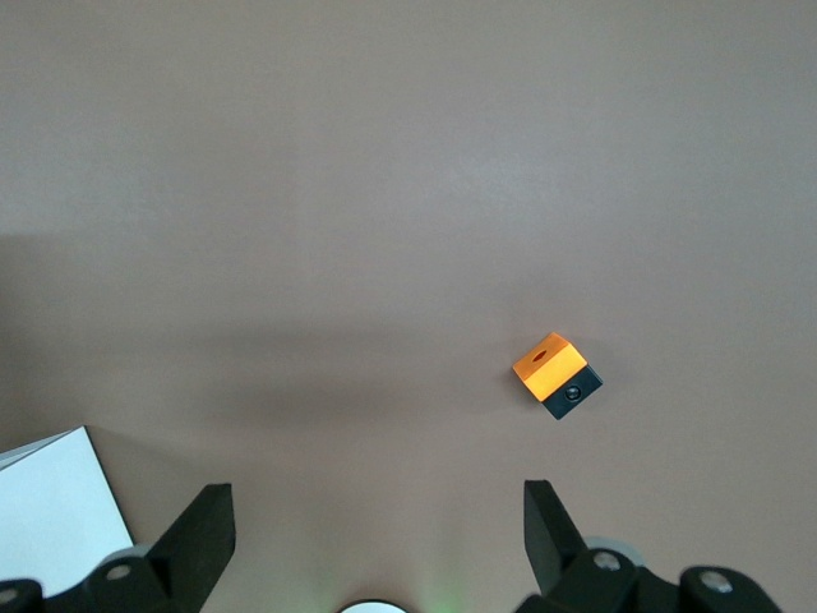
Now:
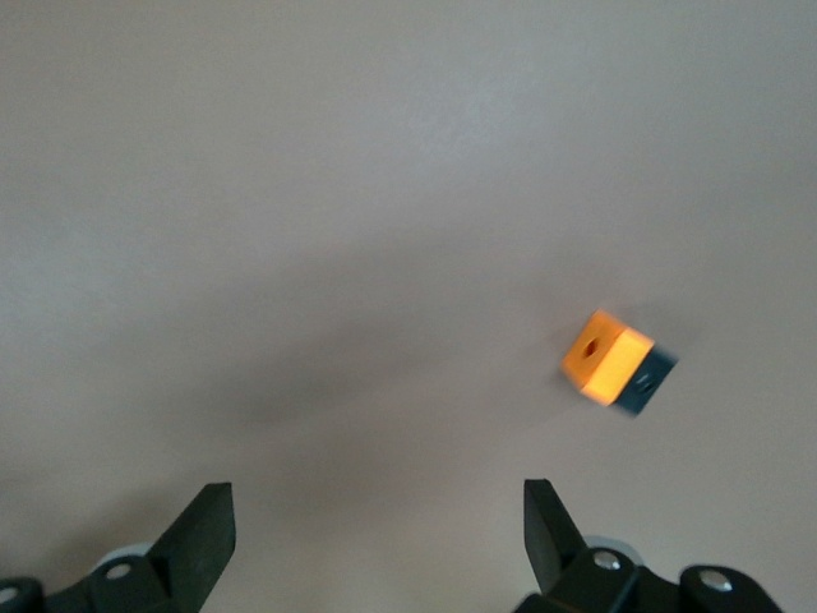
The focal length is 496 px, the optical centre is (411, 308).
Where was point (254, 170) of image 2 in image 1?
[324, 129]
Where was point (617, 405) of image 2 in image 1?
[547, 404]
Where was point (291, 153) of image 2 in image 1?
[357, 126]
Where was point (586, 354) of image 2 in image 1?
[534, 360]
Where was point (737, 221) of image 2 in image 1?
[682, 297]
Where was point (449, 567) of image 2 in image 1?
[362, 519]
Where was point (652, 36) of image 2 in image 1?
[655, 135]
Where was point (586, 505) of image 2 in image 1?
[496, 499]
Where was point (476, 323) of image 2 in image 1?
[455, 309]
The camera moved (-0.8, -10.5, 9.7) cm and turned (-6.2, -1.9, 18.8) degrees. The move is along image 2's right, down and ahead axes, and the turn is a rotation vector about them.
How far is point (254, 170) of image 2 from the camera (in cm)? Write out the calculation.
Match in image 1: (324, 129)
Lens distortion: small
With the camera's turn undone = (324, 129) rotated by (6.2, 1.9, -18.8) degrees = (274, 105)
Disparity in y = 105 - 170 = -65 px
Pixels from centre = 105 - 308 = -203 px
Depth = (focal length · move down - pixels from centre · move ahead) / disparity = (496 · (-10.5) - (-203) · 9.7) / (-65) = (-5208 - (-1969.1)) / (-65) = -3238.9 / (-65) = 49.8 cm
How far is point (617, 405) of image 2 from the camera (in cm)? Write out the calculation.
Match in image 1: (547, 404)
Lens distortion: small
With the camera's turn undone = (547, 404) rotated by (6.2, 1.9, -18.8) degrees = (578, 300)
Disparity in y = 300 - 405 = -105 px
Pixels from centre = 300 - 308 = -8 px
Depth = (focal length · move down - pixels from centre · move ahead) / disparity = (496 · (-10.5) - (-8) · 9.7) / (-105) = (-5208 - (-77.6)) / (-105) = -5130.4 / (-105) = 48.9 cm
